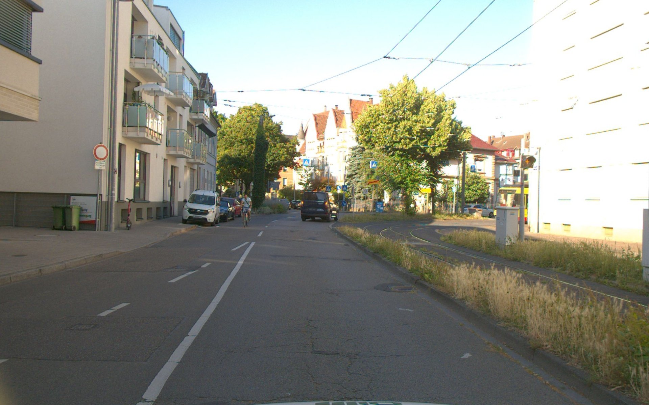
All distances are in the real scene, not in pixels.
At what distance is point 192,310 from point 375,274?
5.14m

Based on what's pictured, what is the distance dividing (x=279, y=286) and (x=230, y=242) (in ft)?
31.7

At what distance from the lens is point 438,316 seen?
298 inches

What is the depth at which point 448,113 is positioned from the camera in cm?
4835

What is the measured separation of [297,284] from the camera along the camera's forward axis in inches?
403

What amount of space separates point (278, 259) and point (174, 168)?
76.8 feet

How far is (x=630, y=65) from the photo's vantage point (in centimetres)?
2371

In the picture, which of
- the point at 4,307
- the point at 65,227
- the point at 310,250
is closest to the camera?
the point at 4,307

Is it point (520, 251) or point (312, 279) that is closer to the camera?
point (312, 279)

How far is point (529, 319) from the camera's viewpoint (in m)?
6.12

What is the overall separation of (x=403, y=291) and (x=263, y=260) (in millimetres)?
4862

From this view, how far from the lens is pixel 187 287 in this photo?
31.7ft

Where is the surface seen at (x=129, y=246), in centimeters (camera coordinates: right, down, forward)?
(-637, 145, 1739)

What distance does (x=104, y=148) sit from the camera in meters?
20.9

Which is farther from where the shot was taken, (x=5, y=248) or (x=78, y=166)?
(x=78, y=166)

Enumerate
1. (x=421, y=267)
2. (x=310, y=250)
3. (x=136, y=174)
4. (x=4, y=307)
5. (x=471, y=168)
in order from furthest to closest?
(x=471, y=168) > (x=136, y=174) > (x=310, y=250) > (x=421, y=267) > (x=4, y=307)

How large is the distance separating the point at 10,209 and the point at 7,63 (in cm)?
1029

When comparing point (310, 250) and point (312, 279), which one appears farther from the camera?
point (310, 250)

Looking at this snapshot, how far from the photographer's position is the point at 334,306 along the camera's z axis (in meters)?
8.13

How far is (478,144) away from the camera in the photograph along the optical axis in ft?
246

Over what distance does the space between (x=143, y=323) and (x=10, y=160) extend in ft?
62.9

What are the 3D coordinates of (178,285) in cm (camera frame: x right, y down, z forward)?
(-272, 148, 984)

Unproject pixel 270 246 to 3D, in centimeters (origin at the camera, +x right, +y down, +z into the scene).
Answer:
(-197, 148, 1807)
